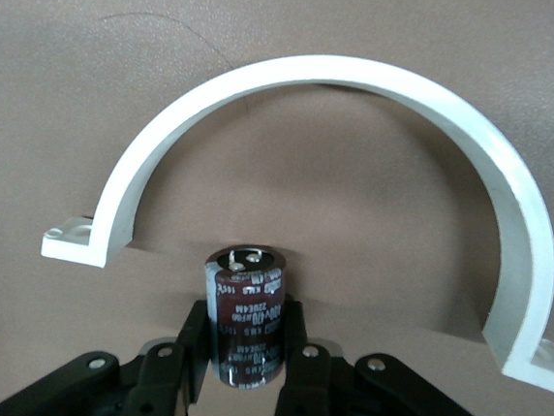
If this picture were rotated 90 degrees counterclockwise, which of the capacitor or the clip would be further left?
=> the clip
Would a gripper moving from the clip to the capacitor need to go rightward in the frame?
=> no
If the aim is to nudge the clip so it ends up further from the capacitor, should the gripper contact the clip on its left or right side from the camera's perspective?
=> left
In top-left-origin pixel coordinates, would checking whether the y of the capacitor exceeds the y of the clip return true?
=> yes
